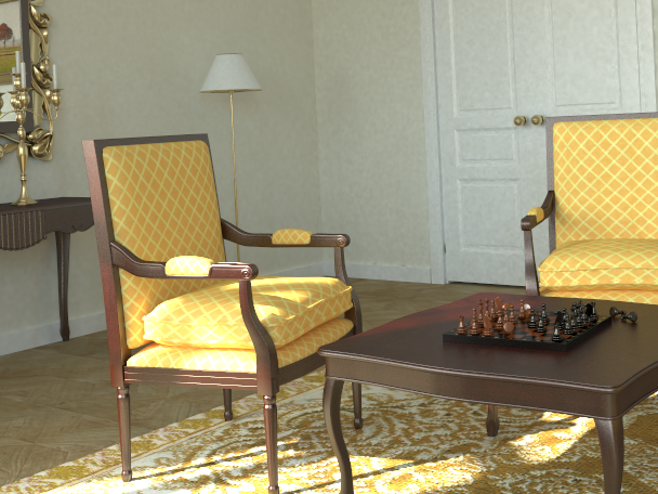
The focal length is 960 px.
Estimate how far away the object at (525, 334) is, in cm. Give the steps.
Endpoints: (442, 337), (612, 322)
True span ≈ 48.0 cm
Span in pixels = sqrt((612 - 442)^2 + (337 - 322)^2) = 171 px
Depth = focal length * true span / span in pixels = 960 * 48.0 / 171 = 269.5 cm
